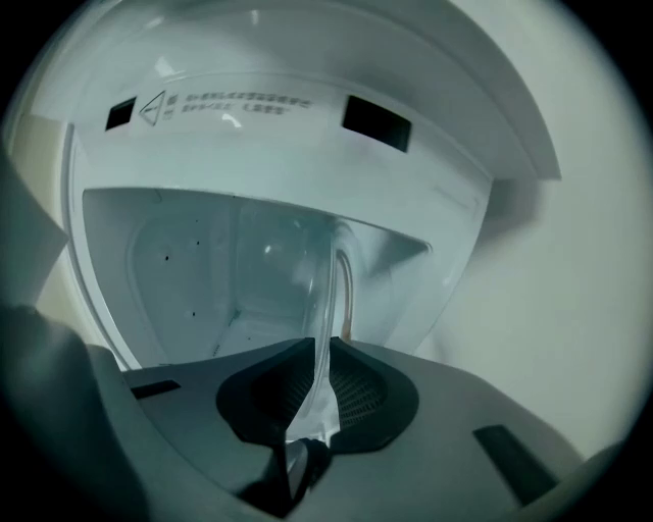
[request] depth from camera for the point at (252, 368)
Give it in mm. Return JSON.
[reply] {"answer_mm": 58}
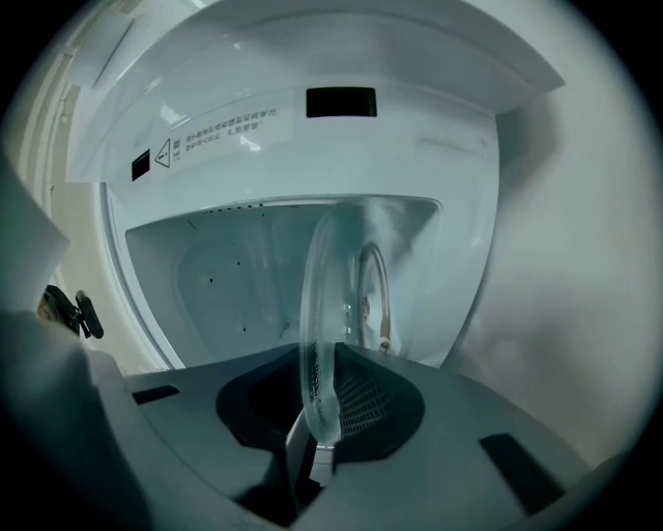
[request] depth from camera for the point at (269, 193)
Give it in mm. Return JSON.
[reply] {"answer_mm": 64}
